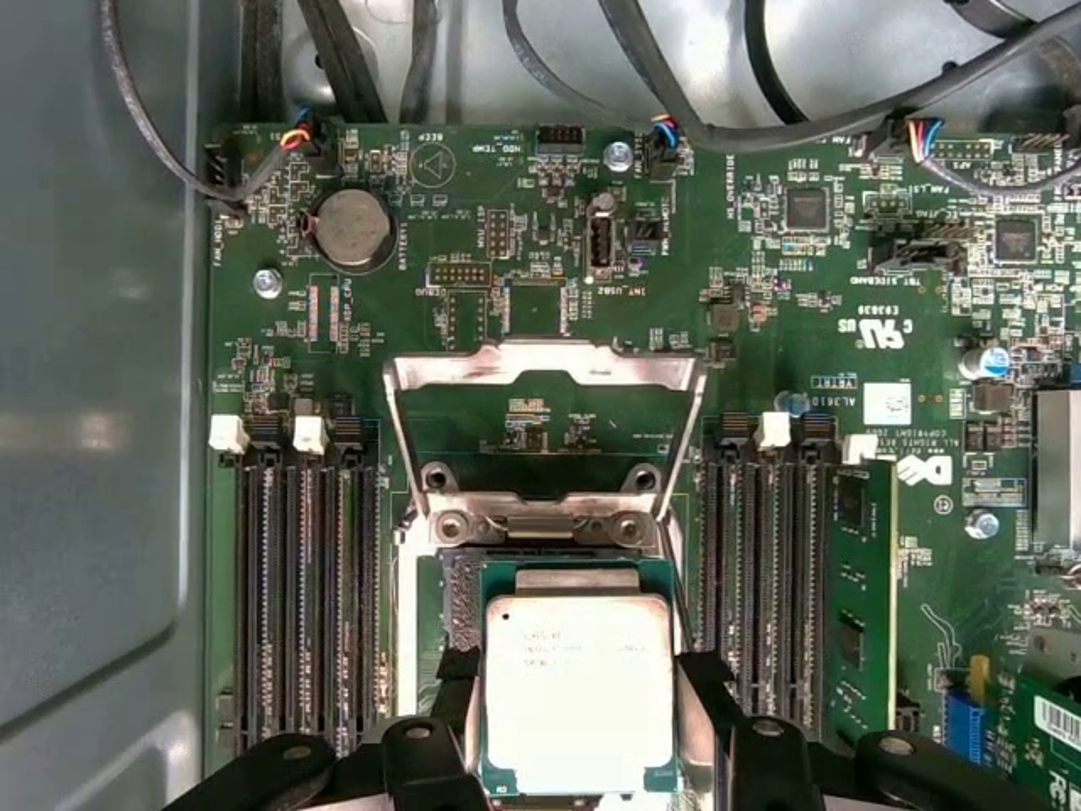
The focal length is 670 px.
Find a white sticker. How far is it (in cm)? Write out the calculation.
Position in the image: (887, 401)
Endpoints: (863, 404), (911, 404)
Span in the image = 911 - 863 = 48 px
Actual span ≈ 1.3 cm
Depth = focal length × actual span / span in the image = 670 × 1.3 / 48 = 18.1 cm
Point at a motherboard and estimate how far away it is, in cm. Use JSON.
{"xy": [804, 353], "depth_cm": 18.1}
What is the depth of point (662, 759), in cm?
14.4
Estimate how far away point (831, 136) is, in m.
0.182
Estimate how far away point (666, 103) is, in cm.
15.2
